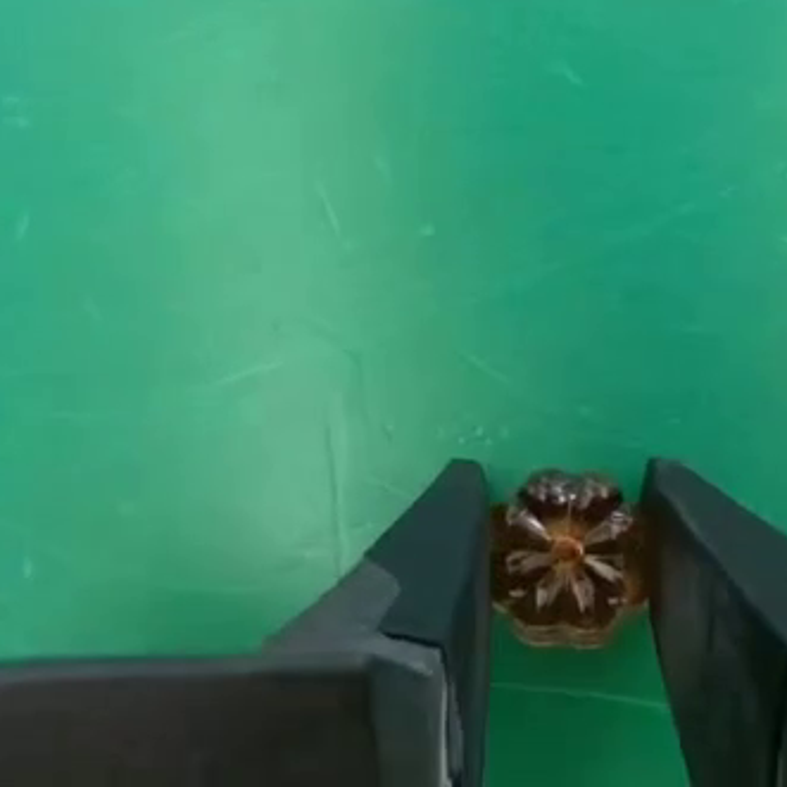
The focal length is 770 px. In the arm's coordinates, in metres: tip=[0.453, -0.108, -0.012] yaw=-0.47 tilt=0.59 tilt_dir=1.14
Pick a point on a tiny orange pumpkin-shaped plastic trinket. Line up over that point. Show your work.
Tiny orange pumpkin-shaped plastic trinket: pixel (567, 536)
Going straight down, the gripper lands at: (568, 501)
Error right in the image: about -0.002 m
Error up in the image: about -0.005 m
Image right, in the arm's axes = (cos(yaw), sin(yaw)) = (cos(-0.47), sin(-0.47)) = (0.892, -0.453)
Image up, in the arm's axes = (-sin(yaw), cos(yaw)) = (0.453, 0.892)
Move = error right * image right + error up * image up = -0.002 * (0.892, -0.453) + (-0.005) * (0.453, 0.892) = (-0.004, -0.004) m
Goal = tip + move = (0.453, -0.108) + (-0.004, -0.004) = (0.449, -0.112) m
Distance to move = sqrt((-0.004)^2 + (-0.004)^2) = 0.006 m
Lined up already (within 0.02 m)? 0.006 < 0.02, so yes
